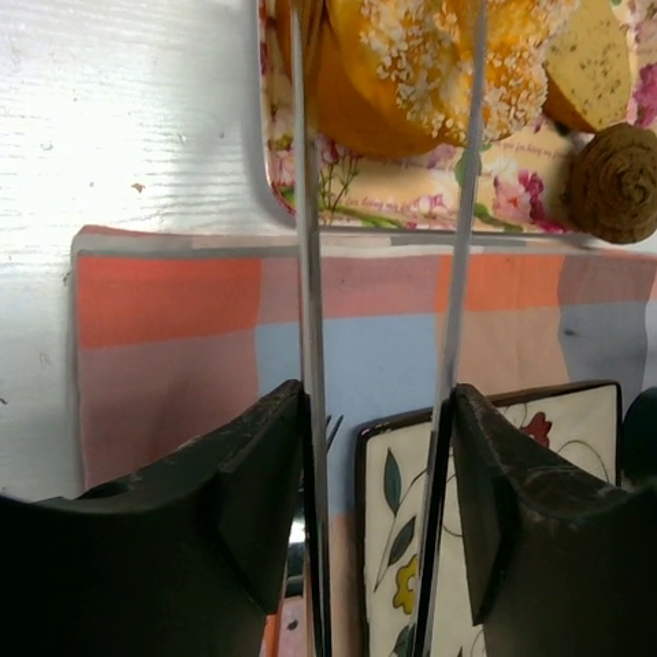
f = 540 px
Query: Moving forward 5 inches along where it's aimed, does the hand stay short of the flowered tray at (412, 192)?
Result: Yes.
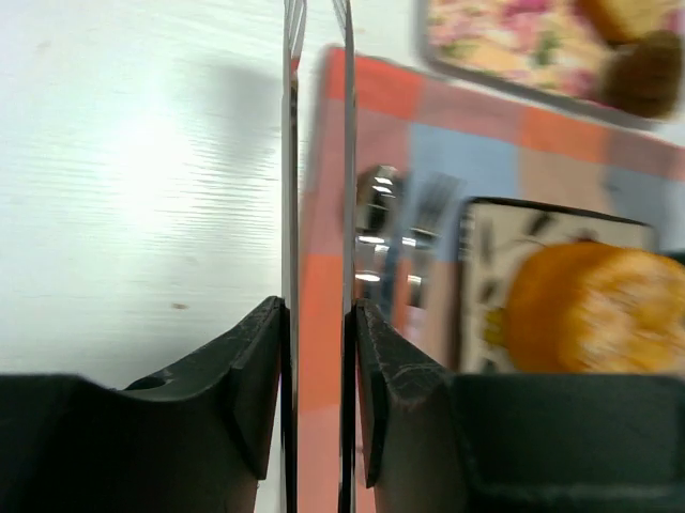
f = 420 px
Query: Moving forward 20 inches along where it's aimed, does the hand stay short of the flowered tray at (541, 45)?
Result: No.
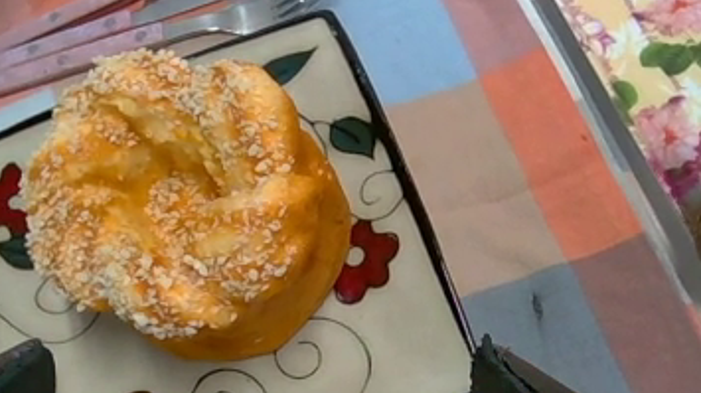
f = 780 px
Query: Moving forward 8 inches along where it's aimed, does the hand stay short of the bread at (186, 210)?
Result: No.
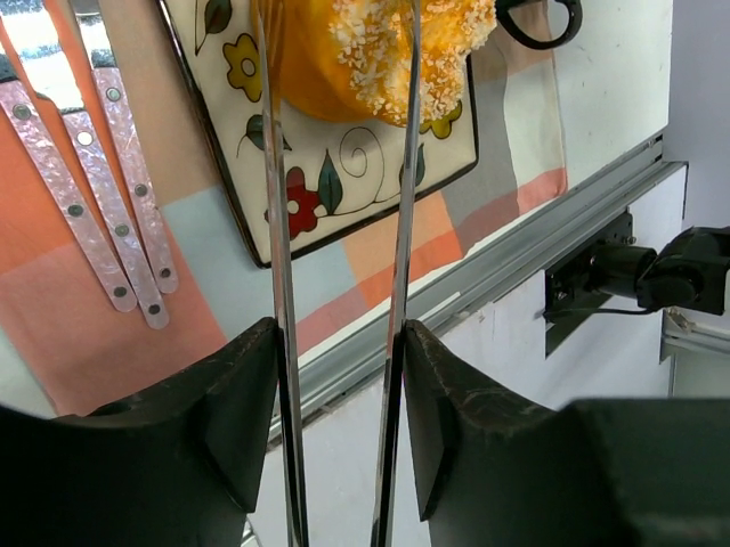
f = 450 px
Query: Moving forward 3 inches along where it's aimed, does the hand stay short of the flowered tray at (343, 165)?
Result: Yes.
